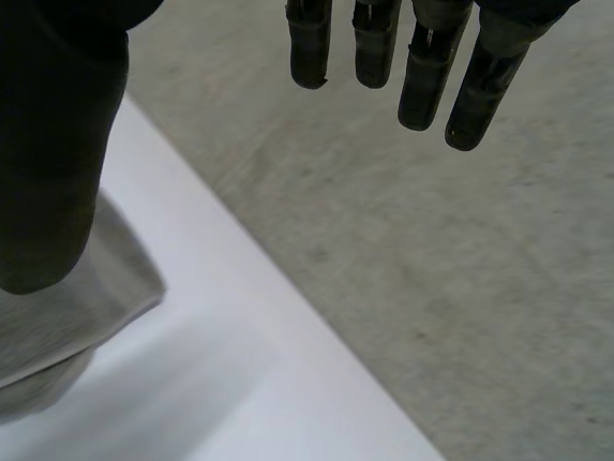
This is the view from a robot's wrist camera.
1. How far does pixel column 320, row 104 lie from the point of view of this shot?
66.9 centimeters
2. Is pixel column 320, row 190 less than 200 centimeters from the camera?
yes
3. Say the depth of pixel column 154, row 429.
35.7 centimeters
4. How far off is pixel column 312, row 460 from whoever took this picture?
44.7 centimeters
